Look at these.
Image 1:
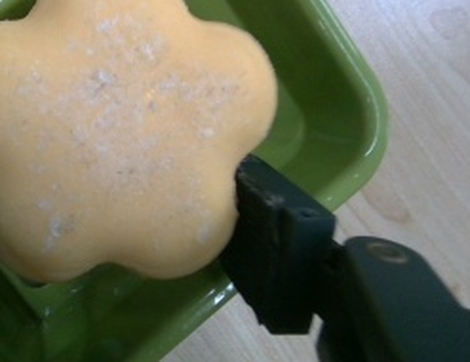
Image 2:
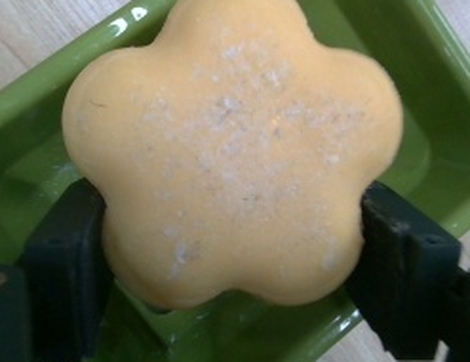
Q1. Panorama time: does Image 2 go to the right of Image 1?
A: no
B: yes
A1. A

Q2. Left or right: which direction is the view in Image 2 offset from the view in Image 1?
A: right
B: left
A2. B

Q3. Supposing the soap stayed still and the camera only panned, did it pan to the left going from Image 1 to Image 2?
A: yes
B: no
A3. A

